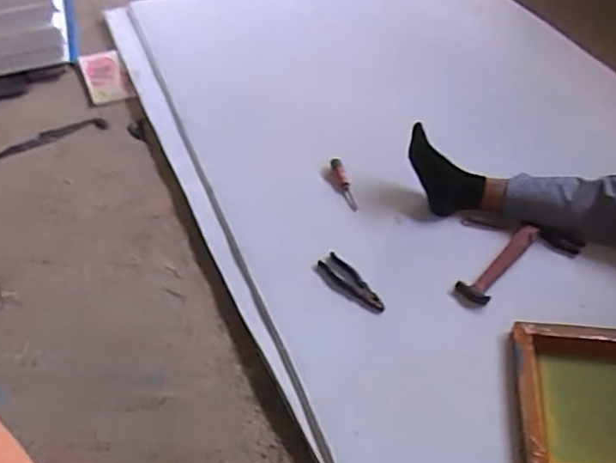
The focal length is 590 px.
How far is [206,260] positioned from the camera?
1420mm

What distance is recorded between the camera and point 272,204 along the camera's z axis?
1.622 m

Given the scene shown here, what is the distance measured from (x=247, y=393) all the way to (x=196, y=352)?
152 millimetres

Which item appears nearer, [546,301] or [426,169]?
[546,301]

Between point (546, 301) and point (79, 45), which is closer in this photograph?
point (546, 301)

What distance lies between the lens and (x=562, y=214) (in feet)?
4.514

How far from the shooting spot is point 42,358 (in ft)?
4.129

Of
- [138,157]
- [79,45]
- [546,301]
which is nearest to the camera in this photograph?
[546,301]

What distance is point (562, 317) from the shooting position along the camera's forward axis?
1.233 metres

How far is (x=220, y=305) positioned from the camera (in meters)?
1.331

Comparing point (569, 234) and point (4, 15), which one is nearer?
point (569, 234)

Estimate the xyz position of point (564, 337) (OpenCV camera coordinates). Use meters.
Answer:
(0.526, 0.217, 1.177)

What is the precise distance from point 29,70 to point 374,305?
4.428 feet

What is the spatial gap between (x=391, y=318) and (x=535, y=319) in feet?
1.004

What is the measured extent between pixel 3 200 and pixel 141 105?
1.591 feet

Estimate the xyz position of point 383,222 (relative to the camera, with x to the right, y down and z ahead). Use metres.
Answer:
(0.183, -0.022, 1.426)

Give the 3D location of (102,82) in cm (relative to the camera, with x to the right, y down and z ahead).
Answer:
(-64.6, -46.9, 192.0)

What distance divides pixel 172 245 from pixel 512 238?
0.818m

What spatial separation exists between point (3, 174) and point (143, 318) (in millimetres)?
684

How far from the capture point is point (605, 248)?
1.326 m

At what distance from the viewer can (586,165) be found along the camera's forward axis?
1.882 metres

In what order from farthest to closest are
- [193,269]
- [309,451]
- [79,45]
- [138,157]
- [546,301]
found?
[79,45]
[138,157]
[193,269]
[546,301]
[309,451]

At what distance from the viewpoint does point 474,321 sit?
1236 mm
